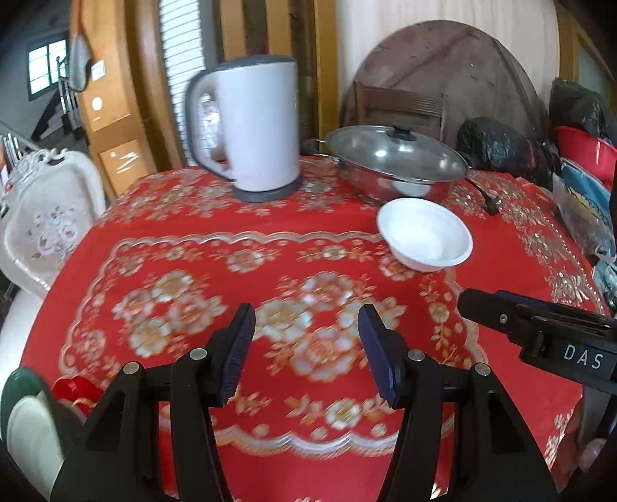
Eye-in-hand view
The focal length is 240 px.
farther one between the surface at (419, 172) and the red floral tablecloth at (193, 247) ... The surface at (419, 172)
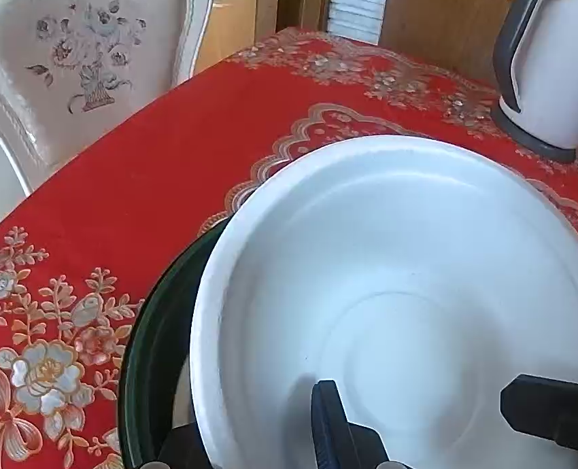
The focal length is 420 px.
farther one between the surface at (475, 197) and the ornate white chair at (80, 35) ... The ornate white chair at (80, 35)
